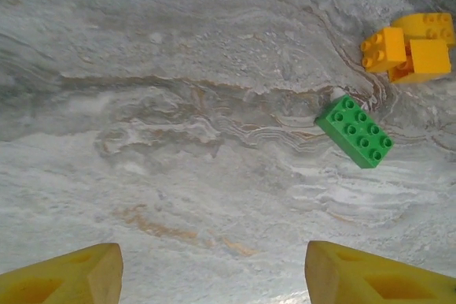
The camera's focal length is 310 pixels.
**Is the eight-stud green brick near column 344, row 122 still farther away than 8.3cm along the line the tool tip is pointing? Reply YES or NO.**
YES

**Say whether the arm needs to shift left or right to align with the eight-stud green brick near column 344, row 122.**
In this image, the eight-stud green brick near column 344, row 122 sits on the gripper's right.

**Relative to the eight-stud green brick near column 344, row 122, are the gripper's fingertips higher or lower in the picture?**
The gripper's fingertips are lower in the picture.

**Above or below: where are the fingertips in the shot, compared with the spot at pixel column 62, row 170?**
In the shot, the fingertips are below the spot at pixel column 62, row 170.

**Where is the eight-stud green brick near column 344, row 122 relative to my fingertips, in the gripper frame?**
In the tool frame, the offset from the fingertips to the eight-stud green brick near column 344, row 122 is 11.7cm right, 2.9cm down and 18.5cm forward.

